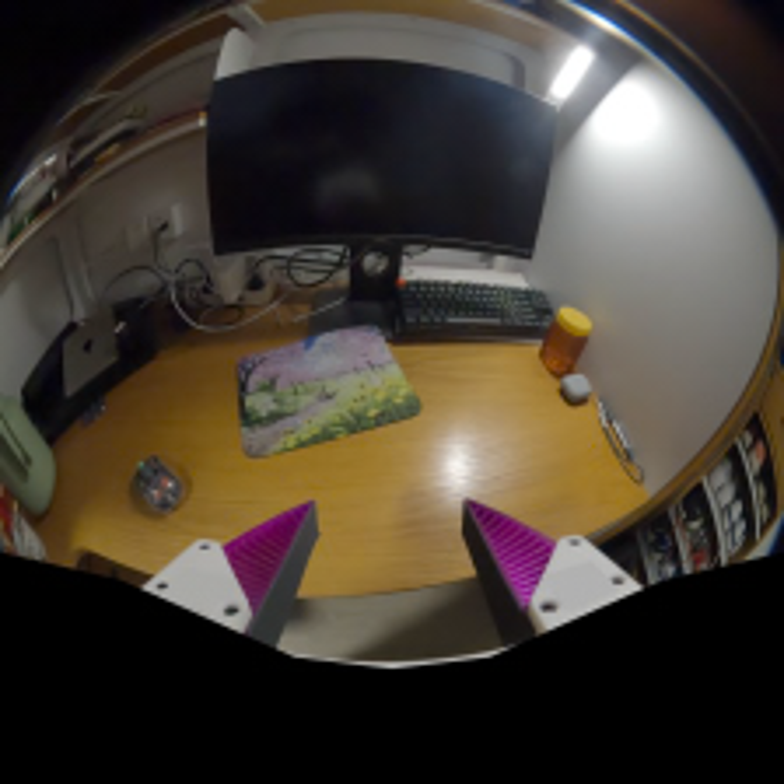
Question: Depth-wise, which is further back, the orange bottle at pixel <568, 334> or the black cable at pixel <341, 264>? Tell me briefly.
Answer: It would be the black cable.

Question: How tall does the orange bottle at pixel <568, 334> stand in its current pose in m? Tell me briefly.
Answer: It's 0.117 m tall.

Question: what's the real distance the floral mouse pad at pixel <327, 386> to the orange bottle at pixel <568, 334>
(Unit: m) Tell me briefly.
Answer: Roughly 0.435 m in a straight line.

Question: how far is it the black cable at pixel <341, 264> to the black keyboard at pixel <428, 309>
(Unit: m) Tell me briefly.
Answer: Roughly 0.200 m.

